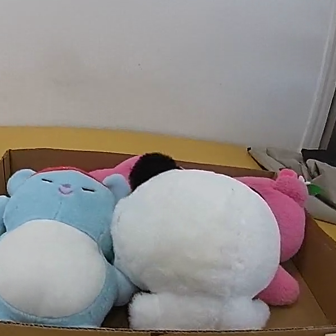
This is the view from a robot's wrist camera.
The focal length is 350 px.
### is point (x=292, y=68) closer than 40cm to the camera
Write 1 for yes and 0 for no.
0

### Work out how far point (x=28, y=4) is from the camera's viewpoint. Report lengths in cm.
78.8cm

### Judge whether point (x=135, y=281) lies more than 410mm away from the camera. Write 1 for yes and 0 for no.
0

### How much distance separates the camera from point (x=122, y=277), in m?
0.308m

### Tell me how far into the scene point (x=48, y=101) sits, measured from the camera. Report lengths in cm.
90.0cm

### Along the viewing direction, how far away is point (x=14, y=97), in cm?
87.0cm

